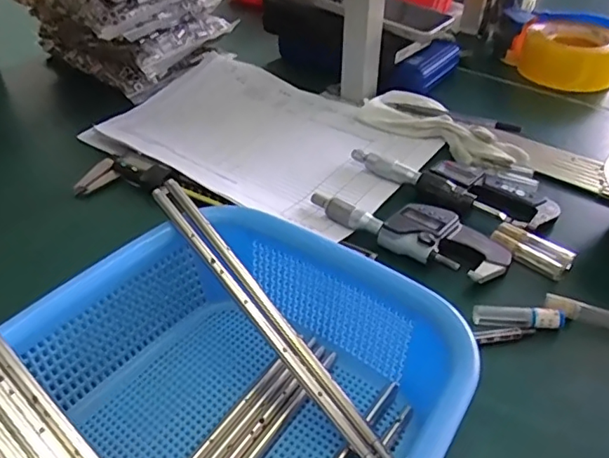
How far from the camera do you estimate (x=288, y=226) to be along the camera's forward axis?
1.106 ft

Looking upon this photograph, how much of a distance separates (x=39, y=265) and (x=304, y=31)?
0.49 meters

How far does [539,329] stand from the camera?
14.32 inches

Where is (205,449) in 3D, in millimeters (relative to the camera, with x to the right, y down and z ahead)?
(-53, 119, 293)

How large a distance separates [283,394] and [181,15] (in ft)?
1.53

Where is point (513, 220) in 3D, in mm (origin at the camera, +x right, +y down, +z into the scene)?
(168, -6, 437)

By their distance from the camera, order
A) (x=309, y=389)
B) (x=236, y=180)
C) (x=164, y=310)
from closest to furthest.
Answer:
(x=309, y=389) < (x=164, y=310) < (x=236, y=180)

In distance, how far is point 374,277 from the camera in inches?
12.15

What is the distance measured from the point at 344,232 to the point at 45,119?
0.51m

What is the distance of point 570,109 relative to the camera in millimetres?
617

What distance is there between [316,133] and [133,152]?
18.3 cm

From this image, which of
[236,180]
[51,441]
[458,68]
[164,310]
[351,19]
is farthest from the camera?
[458,68]

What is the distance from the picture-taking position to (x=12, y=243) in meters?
0.75

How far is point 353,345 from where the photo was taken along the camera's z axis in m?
0.34

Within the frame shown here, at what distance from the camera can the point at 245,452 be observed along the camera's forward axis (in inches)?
11.65

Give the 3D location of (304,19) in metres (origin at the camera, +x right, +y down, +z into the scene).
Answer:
(0.000, -0.244, 0.635)

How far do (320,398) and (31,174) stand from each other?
618 mm

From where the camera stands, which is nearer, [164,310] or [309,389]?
[309,389]

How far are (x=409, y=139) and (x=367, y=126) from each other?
45mm

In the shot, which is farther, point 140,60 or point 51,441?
point 140,60

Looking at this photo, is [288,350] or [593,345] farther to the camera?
[593,345]

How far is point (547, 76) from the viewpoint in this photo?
26.61 inches

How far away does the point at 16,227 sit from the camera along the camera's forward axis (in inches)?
29.46
